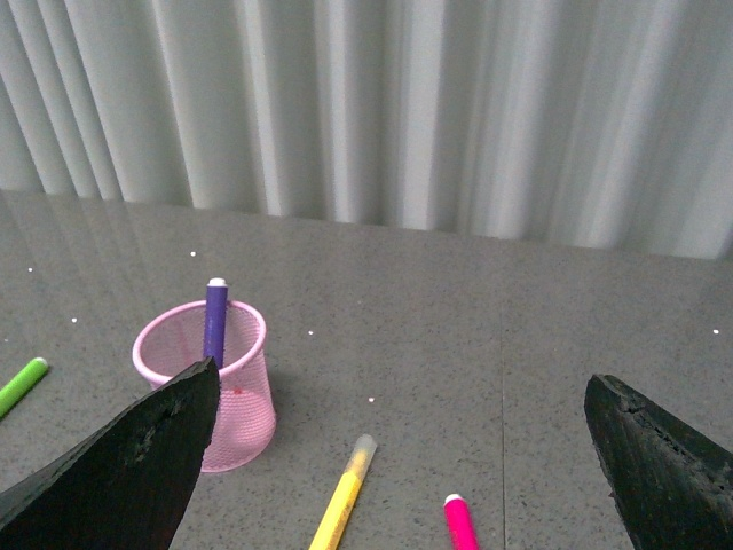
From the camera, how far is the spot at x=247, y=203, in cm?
Its depth is about 75.9 centimeters.
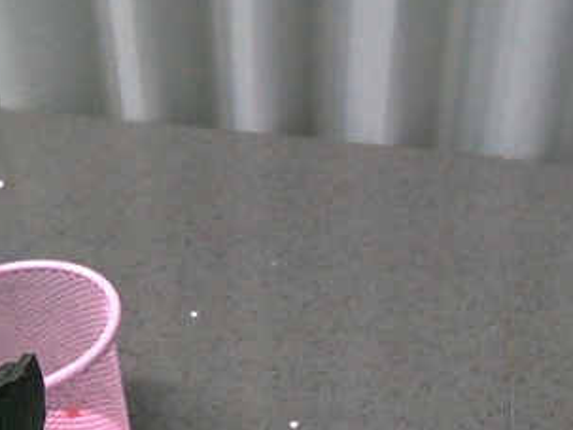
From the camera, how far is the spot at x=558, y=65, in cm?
Its depth is about 62.7 centimeters.
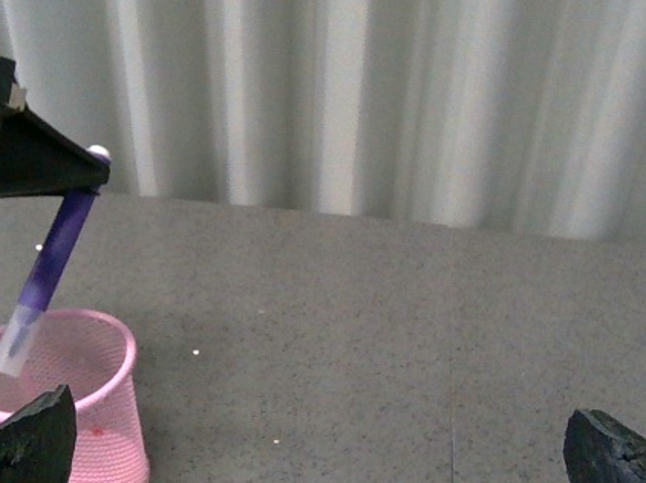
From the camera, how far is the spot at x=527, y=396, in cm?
Its depth is about 43.6 centimeters.
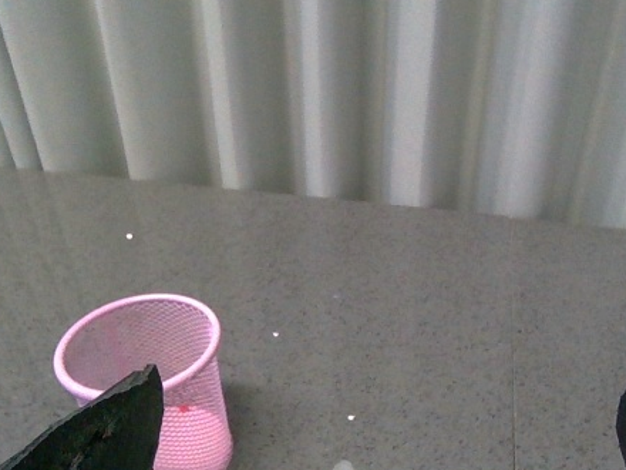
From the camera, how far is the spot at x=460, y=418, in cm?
Its depth is about 38.0 centimeters.
